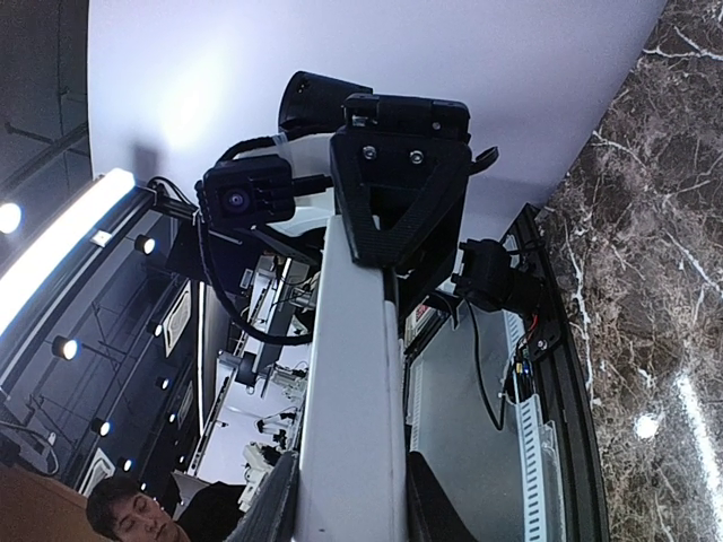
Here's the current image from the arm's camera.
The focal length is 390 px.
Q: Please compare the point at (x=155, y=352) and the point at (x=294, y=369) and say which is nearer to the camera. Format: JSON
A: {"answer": "point at (x=294, y=369)"}
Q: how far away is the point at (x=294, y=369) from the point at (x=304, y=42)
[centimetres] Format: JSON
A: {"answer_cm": 343.7}
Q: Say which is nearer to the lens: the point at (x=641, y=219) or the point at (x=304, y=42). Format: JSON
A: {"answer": "point at (x=641, y=219)"}
